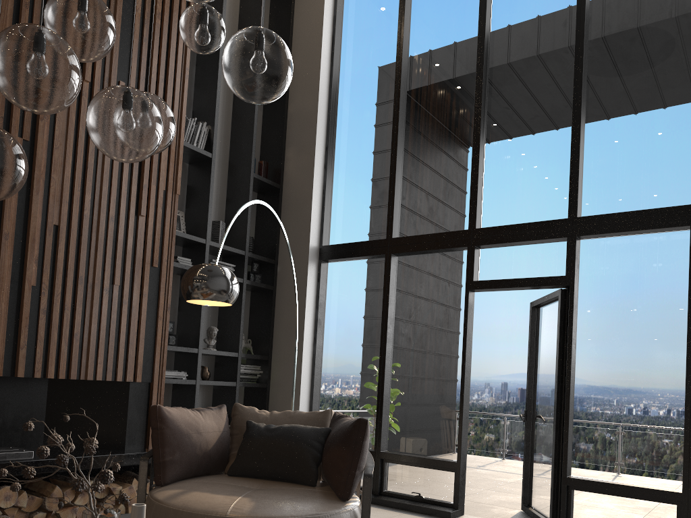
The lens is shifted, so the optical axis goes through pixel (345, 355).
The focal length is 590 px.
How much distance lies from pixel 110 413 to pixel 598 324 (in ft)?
12.9

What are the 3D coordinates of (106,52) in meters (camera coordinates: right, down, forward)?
(-0.88, -1.11, 2.16)

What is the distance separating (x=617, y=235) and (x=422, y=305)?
1762mm

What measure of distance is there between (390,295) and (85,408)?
2866mm

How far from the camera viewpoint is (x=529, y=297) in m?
22.6

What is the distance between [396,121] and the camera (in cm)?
576

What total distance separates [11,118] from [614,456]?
193 inches

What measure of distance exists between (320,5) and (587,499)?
217 inches

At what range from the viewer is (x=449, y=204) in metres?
5.48

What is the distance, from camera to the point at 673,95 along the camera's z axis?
14.6 ft

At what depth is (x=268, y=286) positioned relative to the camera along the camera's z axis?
20.4 ft

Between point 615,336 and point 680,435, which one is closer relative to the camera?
point 680,435

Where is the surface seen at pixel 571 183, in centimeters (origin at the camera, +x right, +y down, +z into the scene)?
(181, -138, 473)

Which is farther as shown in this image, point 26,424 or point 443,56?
point 443,56

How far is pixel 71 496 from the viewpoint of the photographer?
4153mm

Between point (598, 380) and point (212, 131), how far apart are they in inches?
161

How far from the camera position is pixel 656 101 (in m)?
4.51

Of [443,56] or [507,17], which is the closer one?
[507,17]

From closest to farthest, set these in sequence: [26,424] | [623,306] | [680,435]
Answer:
[26,424] → [680,435] → [623,306]

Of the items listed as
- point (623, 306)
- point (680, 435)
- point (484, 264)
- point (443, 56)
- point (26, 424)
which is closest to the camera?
point (26, 424)

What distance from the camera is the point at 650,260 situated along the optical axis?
4457 mm

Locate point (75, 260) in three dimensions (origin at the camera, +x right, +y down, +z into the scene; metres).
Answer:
(-1.98, -0.69, 4.33)

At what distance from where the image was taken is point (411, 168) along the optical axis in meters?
5.75
